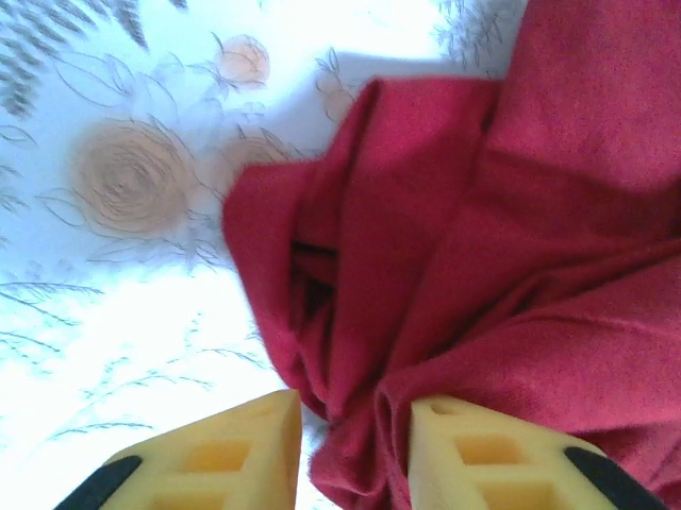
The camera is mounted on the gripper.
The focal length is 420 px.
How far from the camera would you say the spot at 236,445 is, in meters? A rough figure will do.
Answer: About 0.07 m from the camera.
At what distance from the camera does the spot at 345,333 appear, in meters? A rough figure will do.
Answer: About 0.13 m.
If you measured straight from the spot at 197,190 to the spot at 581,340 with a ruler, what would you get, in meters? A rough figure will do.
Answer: Looks like 0.13 m.
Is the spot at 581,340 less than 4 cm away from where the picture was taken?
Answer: no
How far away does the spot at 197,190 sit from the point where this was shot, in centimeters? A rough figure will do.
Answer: Roughly 15 cm from the viewpoint.
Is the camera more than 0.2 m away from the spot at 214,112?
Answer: no
